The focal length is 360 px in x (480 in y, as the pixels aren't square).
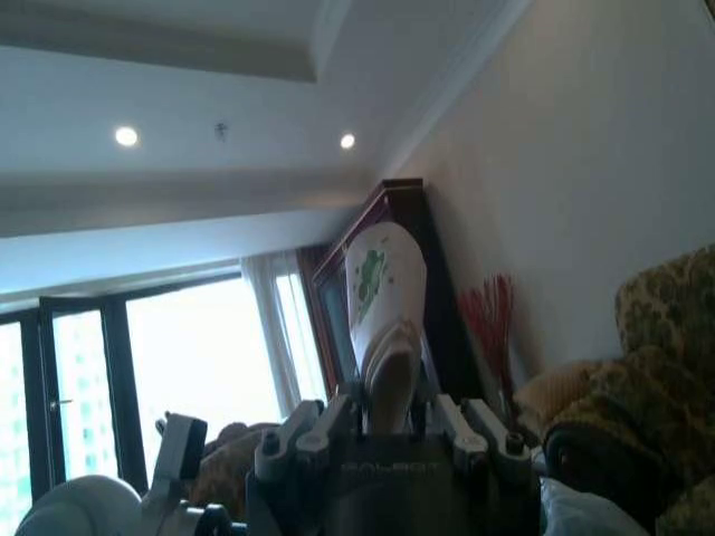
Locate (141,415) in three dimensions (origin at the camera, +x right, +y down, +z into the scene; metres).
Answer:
(-1.984, 0.953, 3.264)

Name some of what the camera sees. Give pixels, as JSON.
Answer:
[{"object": "packet", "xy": [383, 293]}]

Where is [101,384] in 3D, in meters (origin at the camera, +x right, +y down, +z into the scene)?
(-2.282, 0.720, 3.169)

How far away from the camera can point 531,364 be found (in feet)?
7.80

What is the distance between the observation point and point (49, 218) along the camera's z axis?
94.80 inches

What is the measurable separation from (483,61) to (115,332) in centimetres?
353.9

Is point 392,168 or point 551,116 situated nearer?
point 551,116

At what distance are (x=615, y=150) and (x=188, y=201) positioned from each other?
2.87 m

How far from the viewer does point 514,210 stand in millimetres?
2383

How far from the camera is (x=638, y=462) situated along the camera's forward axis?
3.854ft

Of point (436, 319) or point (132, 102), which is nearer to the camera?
point (132, 102)

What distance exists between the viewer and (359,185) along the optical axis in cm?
361.3

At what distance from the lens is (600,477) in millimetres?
1231

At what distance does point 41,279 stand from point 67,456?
107.5 cm

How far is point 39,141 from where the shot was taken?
6.796 ft

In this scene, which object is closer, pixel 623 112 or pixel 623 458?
pixel 623 458

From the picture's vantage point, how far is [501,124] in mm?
2403

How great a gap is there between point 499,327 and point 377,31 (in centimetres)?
162.6
